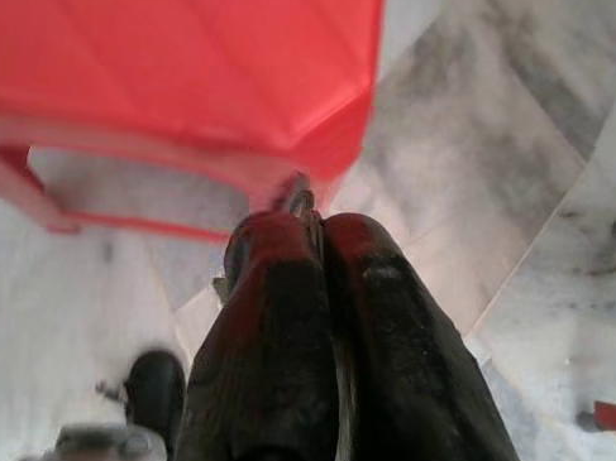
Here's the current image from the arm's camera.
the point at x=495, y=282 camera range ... 0.739 metres
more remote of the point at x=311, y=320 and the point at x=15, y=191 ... The point at x=15, y=191
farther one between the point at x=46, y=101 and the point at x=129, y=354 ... The point at x=129, y=354
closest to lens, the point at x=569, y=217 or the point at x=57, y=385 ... The point at x=57, y=385
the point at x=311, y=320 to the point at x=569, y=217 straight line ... 0.809 metres
